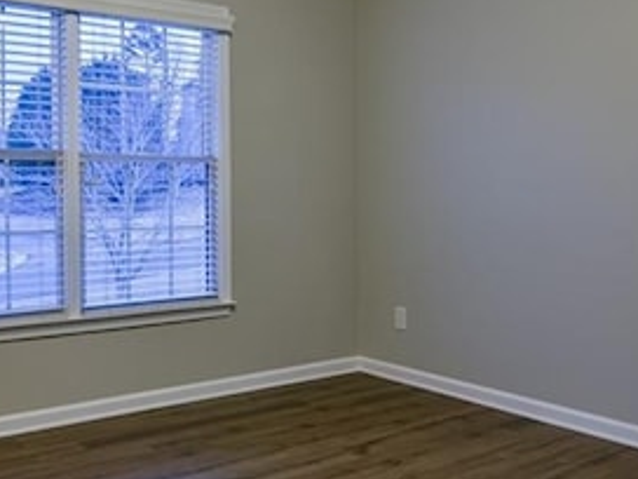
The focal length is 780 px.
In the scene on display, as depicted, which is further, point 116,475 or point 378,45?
point 378,45

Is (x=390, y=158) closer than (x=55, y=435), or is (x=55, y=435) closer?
(x=55, y=435)

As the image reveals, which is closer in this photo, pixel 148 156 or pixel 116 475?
pixel 116 475

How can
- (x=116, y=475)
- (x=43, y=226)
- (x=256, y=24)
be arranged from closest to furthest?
(x=116, y=475) → (x=43, y=226) → (x=256, y=24)

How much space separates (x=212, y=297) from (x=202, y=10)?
4.96 ft

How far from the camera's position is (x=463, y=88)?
4149 mm

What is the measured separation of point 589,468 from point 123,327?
7.09 ft

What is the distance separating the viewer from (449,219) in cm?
427

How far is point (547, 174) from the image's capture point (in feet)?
12.4

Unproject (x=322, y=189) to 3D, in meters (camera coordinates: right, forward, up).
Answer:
(0.01, 4.61, 0.30)

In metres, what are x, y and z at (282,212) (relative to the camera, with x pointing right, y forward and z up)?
(-0.22, 4.44, 0.16)

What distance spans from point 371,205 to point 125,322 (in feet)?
5.46

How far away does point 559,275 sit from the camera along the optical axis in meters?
3.76

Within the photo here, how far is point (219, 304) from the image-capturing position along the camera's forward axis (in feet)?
13.7

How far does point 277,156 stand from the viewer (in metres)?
4.40

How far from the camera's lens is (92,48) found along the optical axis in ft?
12.0

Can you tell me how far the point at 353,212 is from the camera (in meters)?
4.78

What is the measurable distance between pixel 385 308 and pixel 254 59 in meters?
1.63

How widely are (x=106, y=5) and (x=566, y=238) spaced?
2428 mm

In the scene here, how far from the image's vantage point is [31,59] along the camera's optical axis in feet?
11.4

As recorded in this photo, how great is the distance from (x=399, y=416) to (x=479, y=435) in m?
0.42

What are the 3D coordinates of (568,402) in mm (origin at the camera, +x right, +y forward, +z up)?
(1140, 3749, -747)

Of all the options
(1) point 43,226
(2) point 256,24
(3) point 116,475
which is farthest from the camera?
(2) point 256,24
